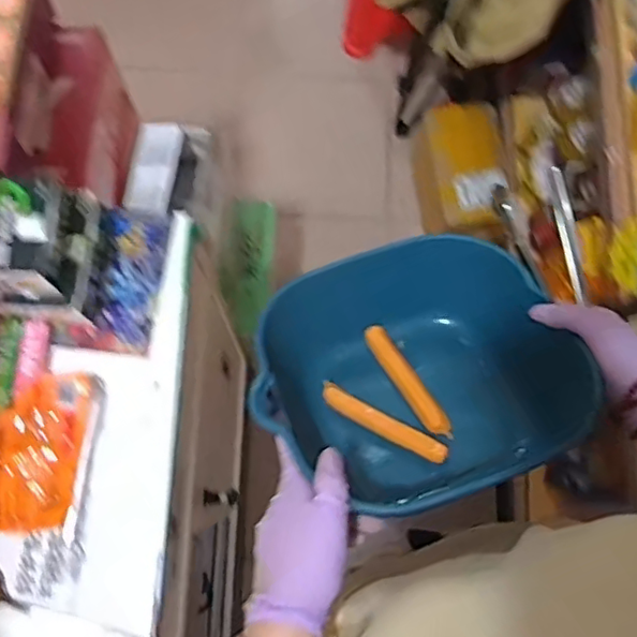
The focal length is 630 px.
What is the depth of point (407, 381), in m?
0.583
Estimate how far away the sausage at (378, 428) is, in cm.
56.5
